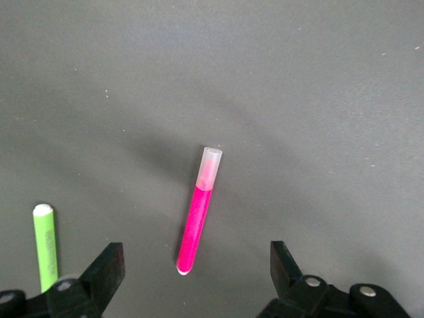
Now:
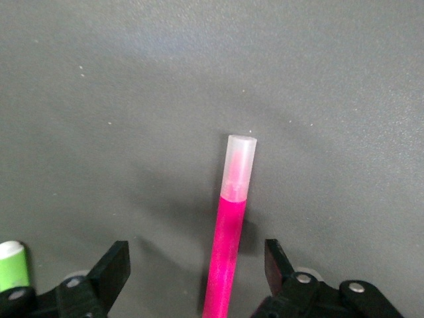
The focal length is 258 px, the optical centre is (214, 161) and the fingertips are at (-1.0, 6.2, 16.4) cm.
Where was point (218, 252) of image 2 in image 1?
[192, 220]
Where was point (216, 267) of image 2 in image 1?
[189, 229]
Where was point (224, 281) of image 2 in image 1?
[194, 239]
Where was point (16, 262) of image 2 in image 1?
[48, 219]
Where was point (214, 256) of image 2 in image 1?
[188, 222]
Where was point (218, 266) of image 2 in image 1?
[191, 229]
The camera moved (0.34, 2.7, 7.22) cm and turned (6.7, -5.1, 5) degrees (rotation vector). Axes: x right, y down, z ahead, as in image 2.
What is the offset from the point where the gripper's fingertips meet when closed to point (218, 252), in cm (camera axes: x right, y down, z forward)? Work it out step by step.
Same point in image 1: (192, 220)
Lens distortion: small
Without the rotation = (192, 220) rotated by (-6.7, 5.1, -5) degrees = (221, 253)
Shift in x = 221 − 218 = 3 px, too small to triangulate
Depth by eye ≈ 14.8 cm
Right of the camera = (x − centre x) × depth / focal length = (218 − 214) × 14.8 / 258 = 0.2 cm
Down from the camera = (y − centre y) × depth / focal length = (252 − 161) × 14.8 / 258 = 5.2 cm
Offset = (right, down, depth) − fingertips = (0.2, 5.2, 14.8) − (-1.0, 6.2, 16.4) = (1.2, -1.0, -1.6) cm
Between the fingers? maybe
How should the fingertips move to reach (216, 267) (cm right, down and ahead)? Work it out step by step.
Same point in image 1: (189, 229)
Lens distortion: small
Without the rotation = (189, 229) rotated by (-6.7, 5.1, -5) degrees = (219, 263)
Shift in y = 263 − 267 = -4 px, too small to triangulate
Depth by eye ≈ 15.1 cm
Right of the camera = (x − centre x) × depth / focal length = (216 − 214) × 15.1 / 258 = 0.1 cm
Down from the camera = (y − centre y) × depth / focal length = (267 − 161) × 15.1 / 258 = 6.2 cm
Offset = (right, down, depth) − fingertips = (0.1, 6.2, 15.1) − (-1.0, 6.2, 16.4) = (1.1, 0.0, -1.3) cm
Between the fingers? yes
